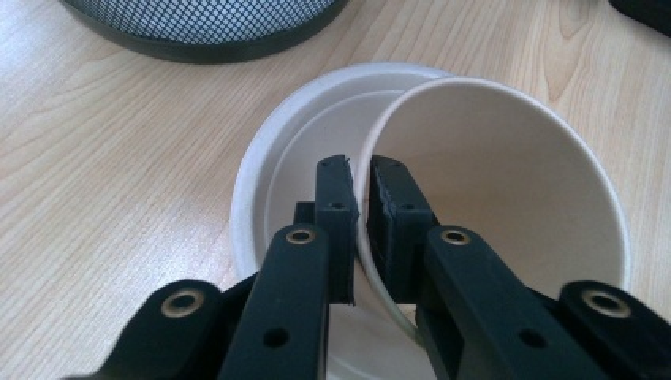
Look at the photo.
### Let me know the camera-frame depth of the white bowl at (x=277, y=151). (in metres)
0.13 metres

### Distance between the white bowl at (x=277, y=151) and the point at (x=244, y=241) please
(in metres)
0.04 metres

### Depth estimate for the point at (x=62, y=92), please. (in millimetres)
166 millimetres

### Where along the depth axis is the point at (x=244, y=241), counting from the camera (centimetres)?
11 centimetres

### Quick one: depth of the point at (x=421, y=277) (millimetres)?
83 millimetres

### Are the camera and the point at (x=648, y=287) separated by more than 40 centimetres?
no

